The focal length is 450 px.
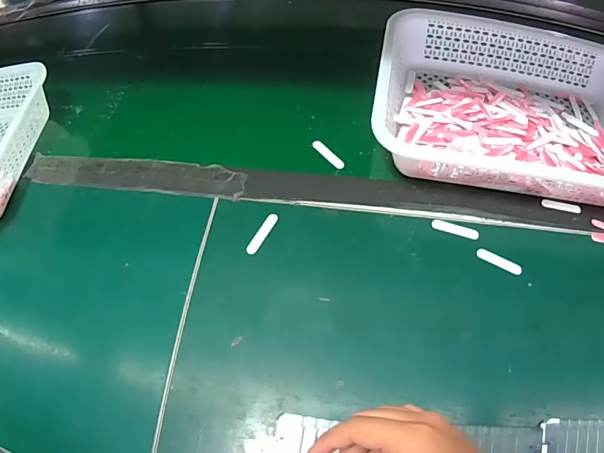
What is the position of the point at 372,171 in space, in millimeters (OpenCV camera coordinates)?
(81, -63, 512)

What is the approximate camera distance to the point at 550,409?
0.36 meters

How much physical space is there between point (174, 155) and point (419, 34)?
36.9 cm

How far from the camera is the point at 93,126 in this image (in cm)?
60.3

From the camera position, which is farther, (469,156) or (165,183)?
(165,183)

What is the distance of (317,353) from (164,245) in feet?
0.68

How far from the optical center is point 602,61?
19.94 inches

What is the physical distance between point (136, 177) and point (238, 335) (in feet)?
0.81

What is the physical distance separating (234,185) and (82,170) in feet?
0.73

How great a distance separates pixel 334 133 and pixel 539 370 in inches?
14.24

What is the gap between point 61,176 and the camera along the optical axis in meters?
0.55

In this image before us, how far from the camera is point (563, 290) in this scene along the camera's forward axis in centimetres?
41.1

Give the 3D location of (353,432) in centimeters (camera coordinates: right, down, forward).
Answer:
(3.0, 12.9, 26.0)

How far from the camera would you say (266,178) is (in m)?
0.51

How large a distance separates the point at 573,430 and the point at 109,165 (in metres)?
0.61

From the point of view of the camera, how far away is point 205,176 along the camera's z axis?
52.6cm

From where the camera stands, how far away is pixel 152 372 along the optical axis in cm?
41.3

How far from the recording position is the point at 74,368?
16.49 inches

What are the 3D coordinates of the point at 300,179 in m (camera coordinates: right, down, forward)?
(-0.001, -0.053, 0.511)
